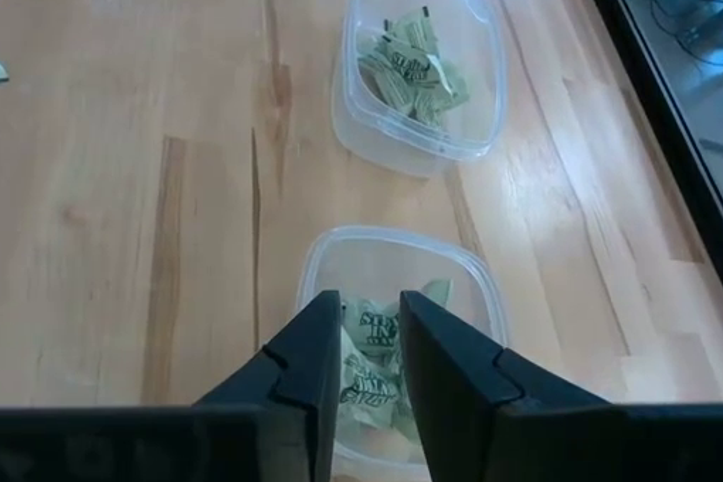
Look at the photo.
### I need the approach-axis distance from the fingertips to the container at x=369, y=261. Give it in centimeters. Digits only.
7.1

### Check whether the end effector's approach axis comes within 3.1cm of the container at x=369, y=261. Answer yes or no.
Yes.

